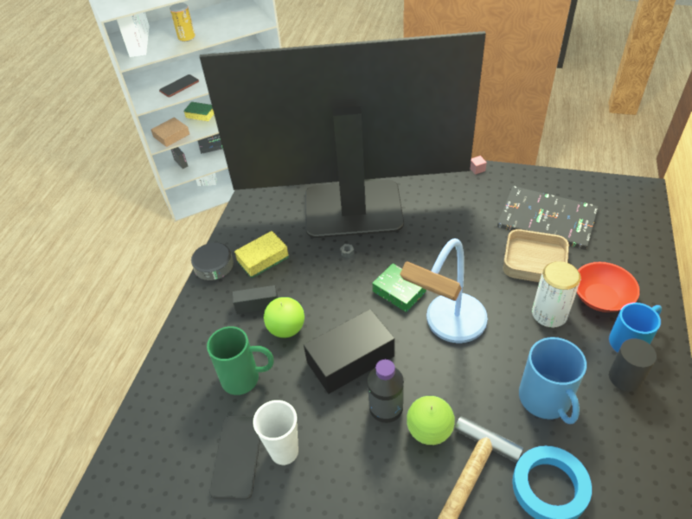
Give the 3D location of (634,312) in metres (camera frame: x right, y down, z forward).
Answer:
(0.526, 0.097, 1.125)

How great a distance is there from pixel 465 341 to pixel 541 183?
0.498 m

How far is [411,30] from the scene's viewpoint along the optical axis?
226.4 centimetres

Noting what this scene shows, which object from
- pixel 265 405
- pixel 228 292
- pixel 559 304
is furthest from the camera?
pixel 228 292

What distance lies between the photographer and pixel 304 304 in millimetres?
1246

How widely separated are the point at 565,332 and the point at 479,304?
16.6cm

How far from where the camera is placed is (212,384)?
1134 mm

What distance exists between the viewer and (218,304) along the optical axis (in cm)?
126.0

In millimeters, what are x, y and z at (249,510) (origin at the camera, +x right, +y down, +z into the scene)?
(-152, 397, 976)

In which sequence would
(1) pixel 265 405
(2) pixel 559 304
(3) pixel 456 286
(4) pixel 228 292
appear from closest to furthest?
(3) pixel 456 286 < (1) pixel 265 405 < (2) pixel 559 304 < (4) pixel 228 292

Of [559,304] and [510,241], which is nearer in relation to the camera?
[559,304]

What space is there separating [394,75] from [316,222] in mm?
379

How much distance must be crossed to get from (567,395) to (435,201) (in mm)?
579

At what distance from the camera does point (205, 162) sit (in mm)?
2704

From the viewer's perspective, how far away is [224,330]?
1081 millimetres

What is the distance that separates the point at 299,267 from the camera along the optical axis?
1314 mm

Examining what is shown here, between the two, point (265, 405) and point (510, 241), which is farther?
point (510, 241)

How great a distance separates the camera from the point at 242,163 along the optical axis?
1.305 m

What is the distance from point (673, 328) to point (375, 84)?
72.6 centimetres

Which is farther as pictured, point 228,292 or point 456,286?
point 228,292

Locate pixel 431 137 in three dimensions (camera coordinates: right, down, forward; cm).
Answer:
(17.7, -25.2, 128.2)

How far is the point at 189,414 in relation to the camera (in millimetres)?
1095

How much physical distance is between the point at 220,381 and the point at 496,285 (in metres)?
0.574
